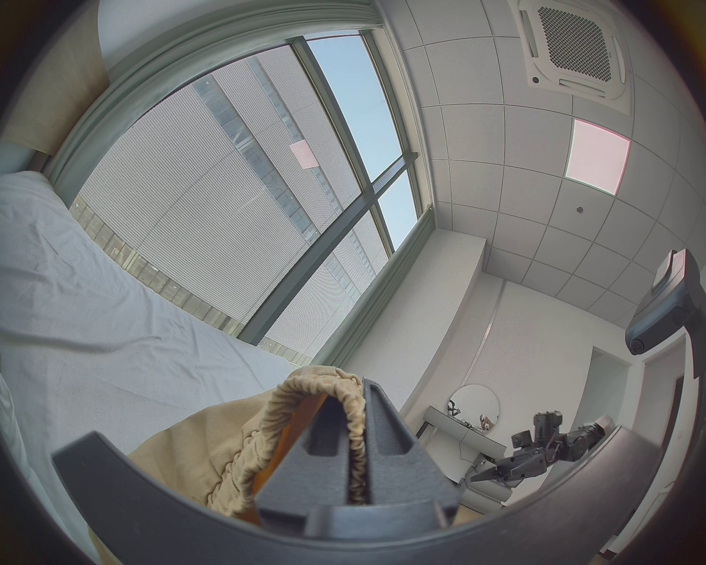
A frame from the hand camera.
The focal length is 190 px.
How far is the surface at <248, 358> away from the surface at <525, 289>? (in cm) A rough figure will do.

361

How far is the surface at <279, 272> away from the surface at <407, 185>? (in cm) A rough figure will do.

192

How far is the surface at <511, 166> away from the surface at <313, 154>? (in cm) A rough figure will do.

184

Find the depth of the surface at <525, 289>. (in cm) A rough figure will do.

236

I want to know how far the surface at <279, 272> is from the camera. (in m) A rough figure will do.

1.40

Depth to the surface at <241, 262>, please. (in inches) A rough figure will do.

45

